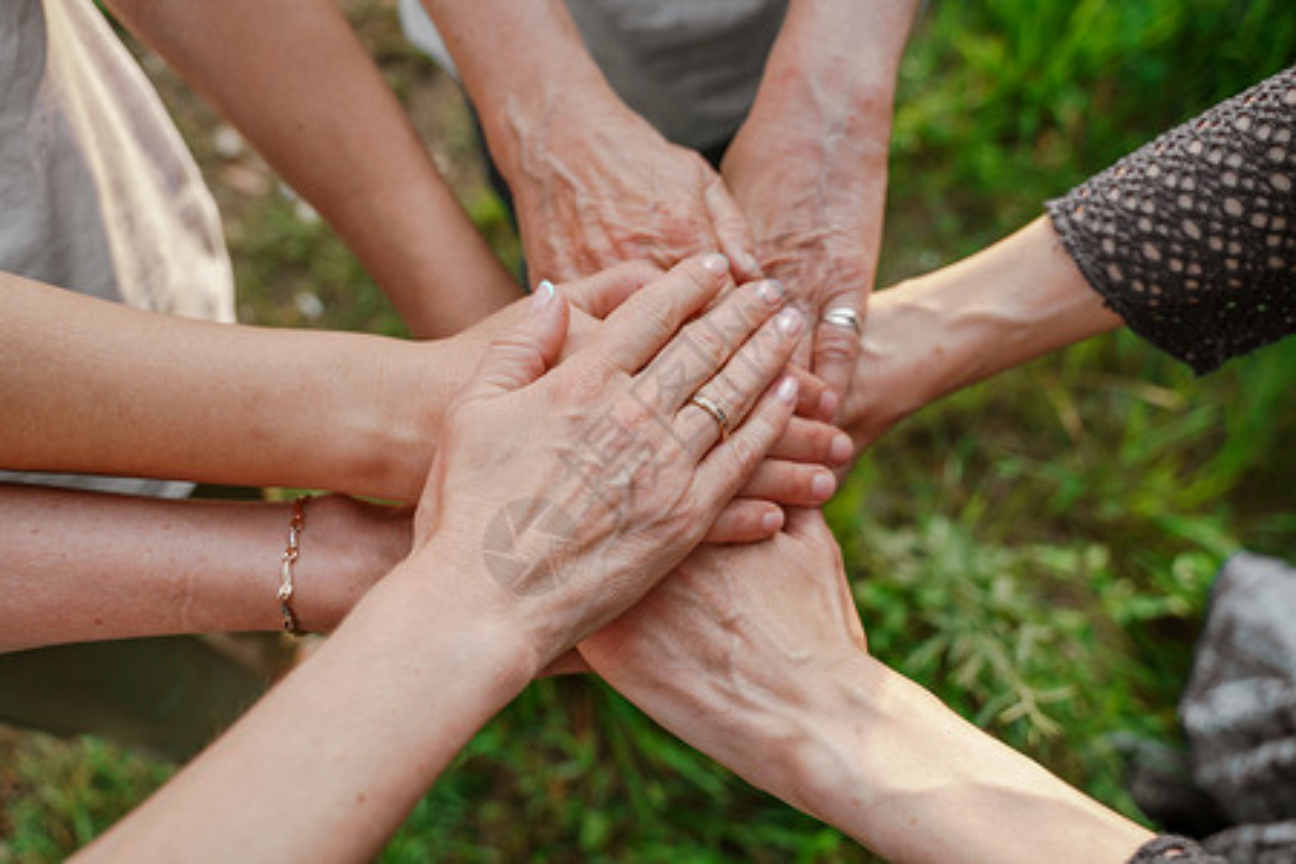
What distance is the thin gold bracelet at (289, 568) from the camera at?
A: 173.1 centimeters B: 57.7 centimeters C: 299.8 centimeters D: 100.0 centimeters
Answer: B
